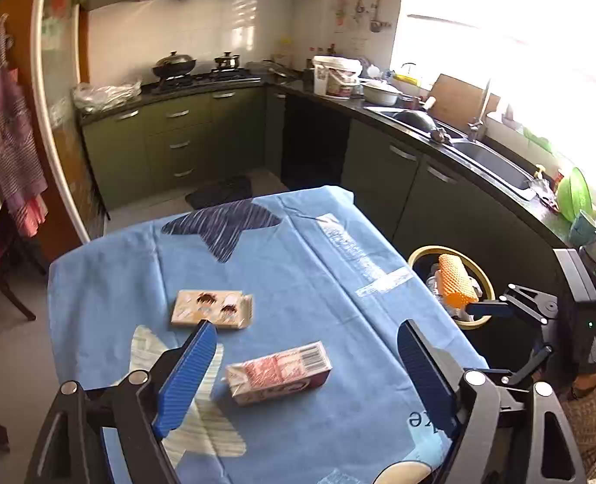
Check: the yellow-rimmed bin seen at (484, 281) nearer than 21 centimetres to camera?

no

How far is the yellow-rimmed bin seen at (484, 281) away from the sink counter seen at (460, 140)? (Unit: centimeters) Just the number.

72.6

Can you measure the table seen at (300, 469) to the point at (138, 217)? (Unit: centimeters) Just the number.

186.5

The sink counter seen at (460, 140) — depth? (Unit: centimeters) Just the number.

93.5

What's the depth of the table seen at (300, 469) in this frame? (Unit: centimeters) Just the number.

21.3

Estimate the camera's range to the point at (339, 118). (Unit: centimeters) Just the number.

115.8

